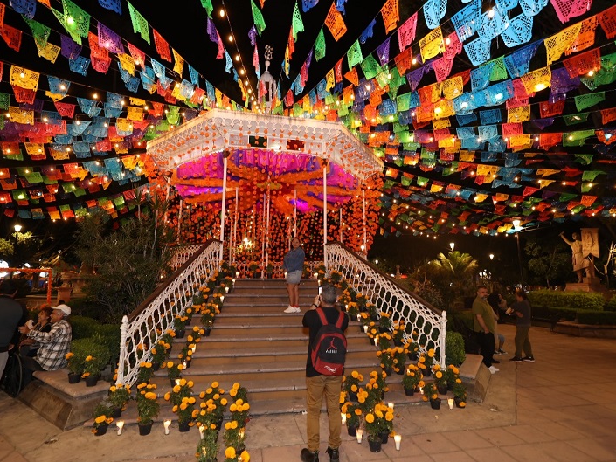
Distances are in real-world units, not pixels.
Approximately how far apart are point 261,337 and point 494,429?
13.1 feet

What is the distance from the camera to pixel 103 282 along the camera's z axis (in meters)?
7.59

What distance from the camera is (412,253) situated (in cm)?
3817

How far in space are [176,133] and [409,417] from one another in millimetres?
8982

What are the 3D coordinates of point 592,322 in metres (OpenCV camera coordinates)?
(12.12, 3.90, 15.15)

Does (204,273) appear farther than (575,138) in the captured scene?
No

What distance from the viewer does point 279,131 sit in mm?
9692

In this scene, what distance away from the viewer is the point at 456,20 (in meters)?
6.75

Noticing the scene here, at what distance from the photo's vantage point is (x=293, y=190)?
550 inches

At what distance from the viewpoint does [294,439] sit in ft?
14.4

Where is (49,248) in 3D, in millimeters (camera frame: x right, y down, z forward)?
(-19099, 1282, 25685)

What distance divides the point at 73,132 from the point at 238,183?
534 centimetres

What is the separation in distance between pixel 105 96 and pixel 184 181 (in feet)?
11.6

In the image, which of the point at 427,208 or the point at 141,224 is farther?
the point at 427,208

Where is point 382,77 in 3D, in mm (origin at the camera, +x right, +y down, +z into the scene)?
(1841, -3825, 8768)

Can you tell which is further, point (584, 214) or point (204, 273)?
point (584, 214)

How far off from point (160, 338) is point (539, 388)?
7292 mm

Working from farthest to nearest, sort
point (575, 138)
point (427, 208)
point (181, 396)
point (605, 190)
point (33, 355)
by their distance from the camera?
point (427, 208), point (605, 190), point (575, 138), point (33, 355), point (181, 396)

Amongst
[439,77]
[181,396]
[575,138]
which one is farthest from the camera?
[575,138]

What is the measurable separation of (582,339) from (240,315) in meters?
14.2

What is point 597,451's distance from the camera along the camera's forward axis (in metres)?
4.33

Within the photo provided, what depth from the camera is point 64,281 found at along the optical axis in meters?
29.9

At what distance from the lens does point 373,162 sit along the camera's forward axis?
37.4ft
